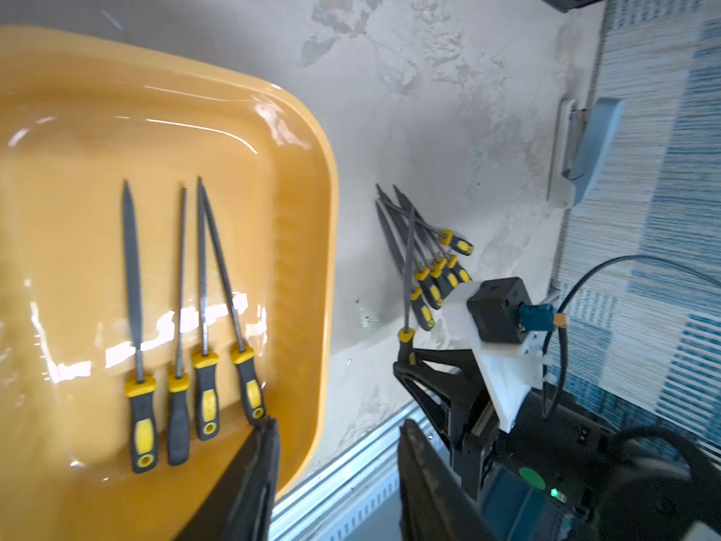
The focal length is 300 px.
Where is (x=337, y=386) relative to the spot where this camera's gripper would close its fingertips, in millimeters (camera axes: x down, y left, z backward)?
(66, 19, -226)

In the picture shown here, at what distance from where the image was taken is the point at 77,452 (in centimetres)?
17.7

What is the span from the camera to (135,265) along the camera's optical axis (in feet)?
0.563

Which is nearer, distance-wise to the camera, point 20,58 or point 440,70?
point 20,58

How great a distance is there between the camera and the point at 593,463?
0.204 metres

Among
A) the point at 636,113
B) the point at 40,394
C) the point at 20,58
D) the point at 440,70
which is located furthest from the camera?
the point at 636,113

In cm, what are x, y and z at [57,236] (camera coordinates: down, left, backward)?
(-1.6, 15.9, -14.7)

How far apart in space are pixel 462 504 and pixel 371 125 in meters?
0.257

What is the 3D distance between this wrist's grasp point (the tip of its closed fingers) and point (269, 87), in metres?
0.143

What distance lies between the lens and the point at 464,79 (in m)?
0.327

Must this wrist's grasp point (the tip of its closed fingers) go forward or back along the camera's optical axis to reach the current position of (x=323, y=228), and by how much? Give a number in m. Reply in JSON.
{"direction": "forward", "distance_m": 0.084}

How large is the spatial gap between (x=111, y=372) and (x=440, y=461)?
20.1cm

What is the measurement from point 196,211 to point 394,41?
21.2 cm

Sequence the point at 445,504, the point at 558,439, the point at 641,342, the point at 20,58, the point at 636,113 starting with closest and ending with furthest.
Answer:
the point at 445,504 → the point at 20,58 → the point at 558,439 → the point at 636,113 → the point at 641,342

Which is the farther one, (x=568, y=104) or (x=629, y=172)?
(x=629, y=172)

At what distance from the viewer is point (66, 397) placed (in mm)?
166

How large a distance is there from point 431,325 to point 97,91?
35.4cm

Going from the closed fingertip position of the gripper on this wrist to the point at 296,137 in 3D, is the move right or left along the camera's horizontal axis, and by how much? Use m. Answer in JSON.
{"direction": "left", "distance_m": 0.031}

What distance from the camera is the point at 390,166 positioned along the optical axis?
29.0 cm

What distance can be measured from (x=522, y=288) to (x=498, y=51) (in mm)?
289

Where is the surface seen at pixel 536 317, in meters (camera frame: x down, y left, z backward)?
(0.027, -0.110, -0.197)

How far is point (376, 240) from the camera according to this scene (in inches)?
11.86

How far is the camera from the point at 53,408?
0.164m

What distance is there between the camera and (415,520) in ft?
0.237

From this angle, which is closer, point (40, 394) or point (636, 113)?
point (40, 394)

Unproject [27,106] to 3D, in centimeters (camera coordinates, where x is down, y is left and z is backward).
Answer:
(-7.1, 15.5, -12.8)

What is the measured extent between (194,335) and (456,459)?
20.9cm
